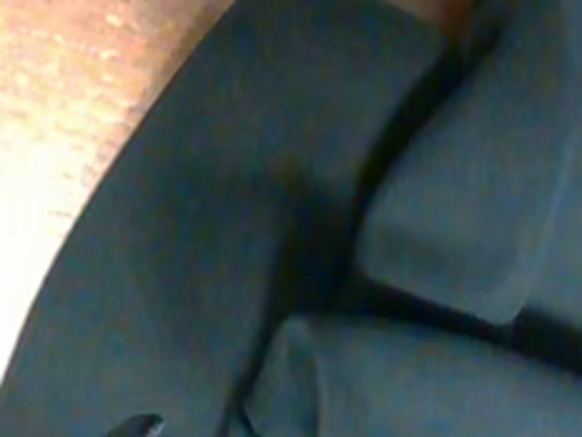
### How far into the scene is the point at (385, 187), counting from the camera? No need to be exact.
21 cm

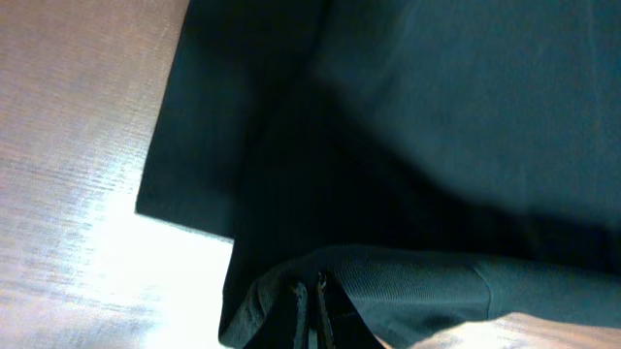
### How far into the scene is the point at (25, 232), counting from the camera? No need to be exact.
15 cm

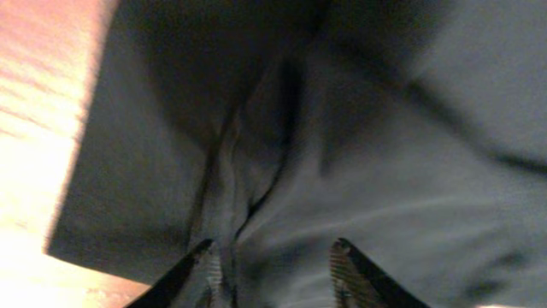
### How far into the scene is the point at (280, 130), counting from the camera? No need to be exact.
13 cm

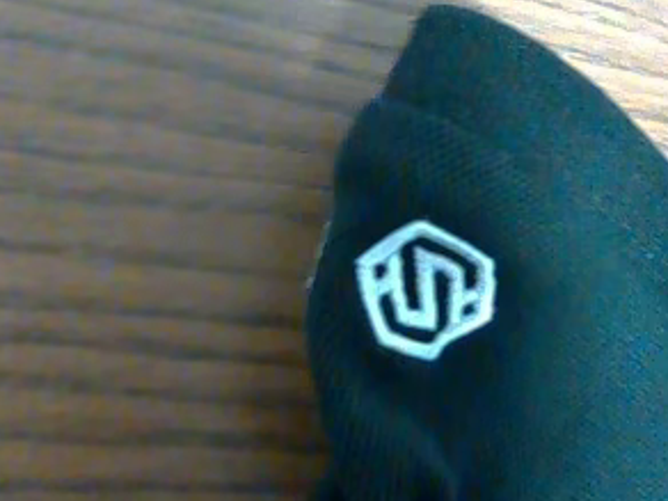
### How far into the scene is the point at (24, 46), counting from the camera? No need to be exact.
10 cm

